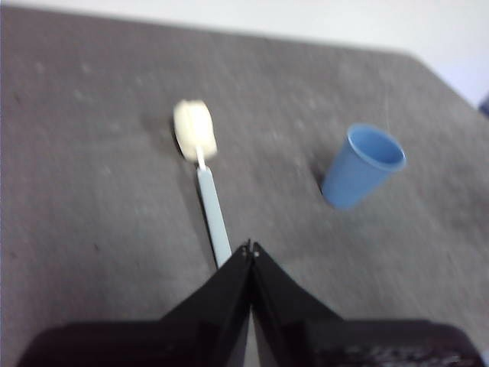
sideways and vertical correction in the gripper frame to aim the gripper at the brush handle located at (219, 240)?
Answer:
Left: 3.6 cm and down: 13.1 cm
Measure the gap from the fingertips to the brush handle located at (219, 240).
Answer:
About 27.5 cm
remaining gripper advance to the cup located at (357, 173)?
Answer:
About 31.4 cm
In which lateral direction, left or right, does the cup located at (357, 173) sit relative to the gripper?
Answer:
Right
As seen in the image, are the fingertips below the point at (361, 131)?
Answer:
Yes
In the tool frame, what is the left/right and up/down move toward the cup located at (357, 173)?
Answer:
Right: 13.9 cm and down: 7.5 cm
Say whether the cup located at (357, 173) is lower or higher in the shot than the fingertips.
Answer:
Higher
